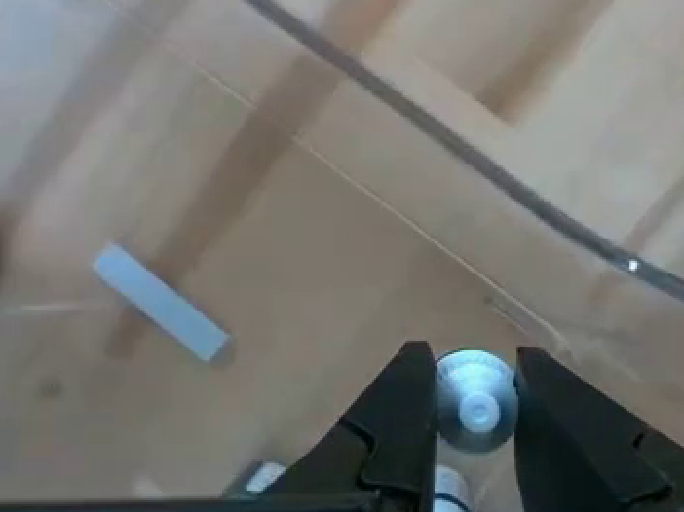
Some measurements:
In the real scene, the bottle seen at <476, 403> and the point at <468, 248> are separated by 7.9 cm, point to point.
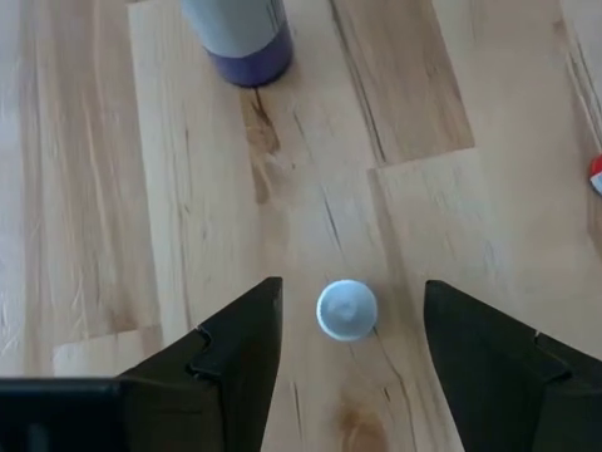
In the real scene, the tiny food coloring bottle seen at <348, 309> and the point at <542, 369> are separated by 5.5 cm, point to point.
